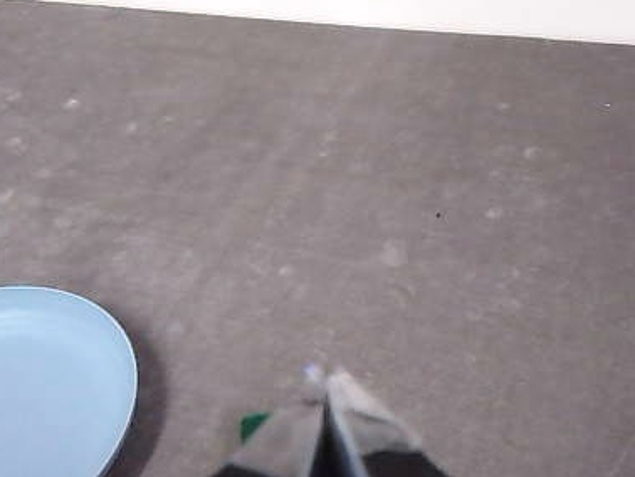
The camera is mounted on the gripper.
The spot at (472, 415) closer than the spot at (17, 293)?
Yes

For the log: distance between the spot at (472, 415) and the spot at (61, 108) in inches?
Best guess: 19.4 in.

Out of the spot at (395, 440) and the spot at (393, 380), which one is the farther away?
The spot at (393, 380) is the more distant one.

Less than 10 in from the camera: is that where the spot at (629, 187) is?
No

